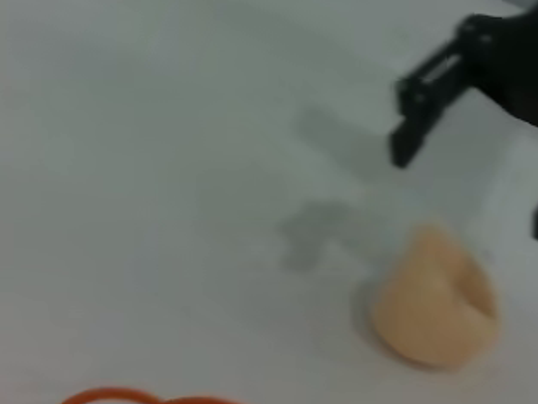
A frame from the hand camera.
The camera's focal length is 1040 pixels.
(1) What does the pastry measure across?
Solution: 5.0 cm
(2) In this picture, how far from the camera is the pastry?
Solution: 41.9 cm
